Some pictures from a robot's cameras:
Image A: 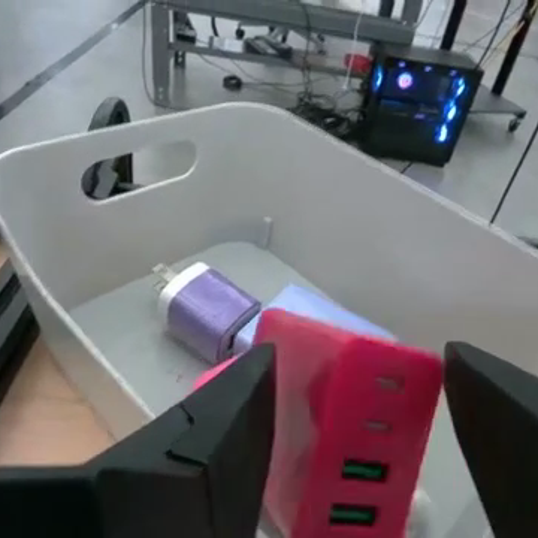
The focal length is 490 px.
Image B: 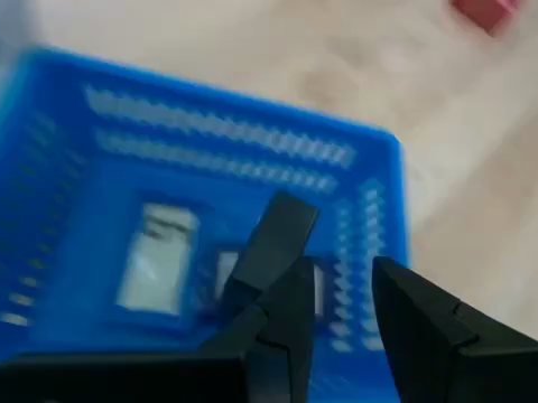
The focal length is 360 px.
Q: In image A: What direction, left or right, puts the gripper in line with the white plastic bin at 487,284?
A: right
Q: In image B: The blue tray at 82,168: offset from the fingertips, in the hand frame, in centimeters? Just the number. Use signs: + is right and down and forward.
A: -11.6, -1.4, 6.8
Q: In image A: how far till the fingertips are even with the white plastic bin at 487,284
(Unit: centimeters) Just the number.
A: 8.8
